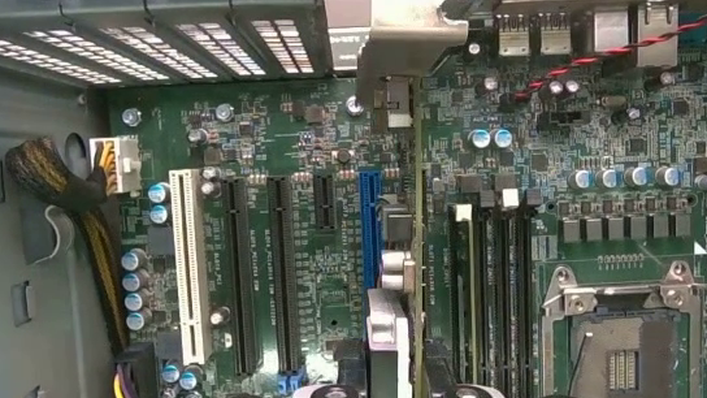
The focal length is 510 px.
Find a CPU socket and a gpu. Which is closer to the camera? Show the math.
CPU socket: at (617, 363), depth ≈ 24.0 cm
Gpu: at (389, 347), depth ≈ 13.1 cm
Comparison: 13.1 < 24.0
Closer: gpu
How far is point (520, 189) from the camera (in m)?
0.235
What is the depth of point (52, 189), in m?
0.164
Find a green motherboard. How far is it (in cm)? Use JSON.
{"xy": [300, 126], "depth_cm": 23.1}
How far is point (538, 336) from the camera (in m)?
0.238
